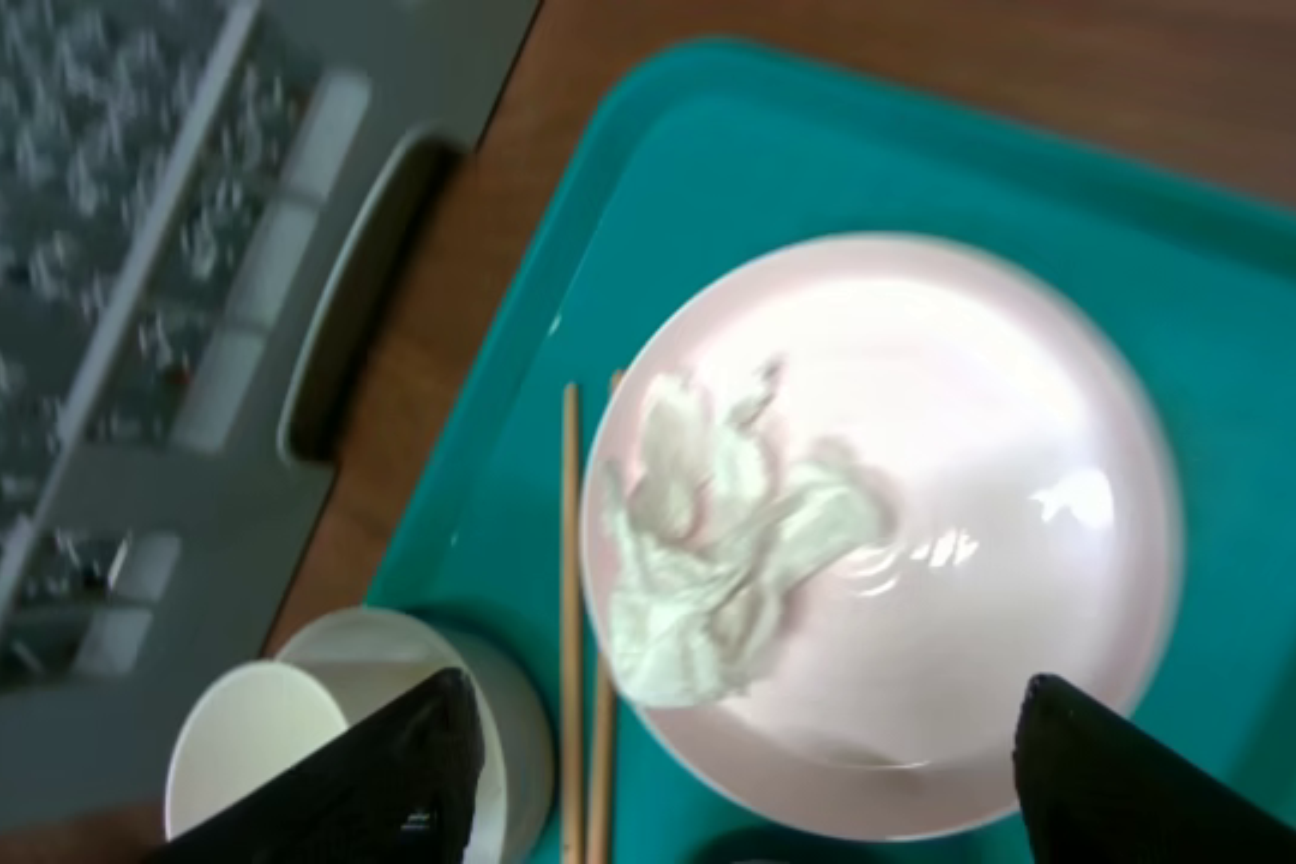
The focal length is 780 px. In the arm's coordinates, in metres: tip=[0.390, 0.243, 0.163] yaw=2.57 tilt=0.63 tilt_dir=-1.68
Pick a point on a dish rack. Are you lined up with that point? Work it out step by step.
Dish rack: at (219, 135)
Where the gripper would land if it went straight down: (908, 599)
Error right in the image ~ -0.215 m
Error up in the image ~ 0.153 m
Image right, in the arm's axes = (cos(yaw), sin(yaw)) = (cos(2.57), sin(2.57)) = (-0.841, 0.541)
Image up, in the arm's axes = (-sin(yaw), cos(yaw)) = (-0.541, -0.841)
Move = error right * image right + error up * image up = -0.215 * (-0.841, 0.541) + 0.153 * (-0.541, -0.841) = (0.098, -0.245) m
Target = tip + move = (0.390, 0.243) + (0.098, -0.245) = (0.488, -0.002) m
Length of the move = sqrt(0.098**2 + (-0.245)**2) = 0.264 m
Lined up (within 0.02 m)? 0.264 >= 0.02, so no
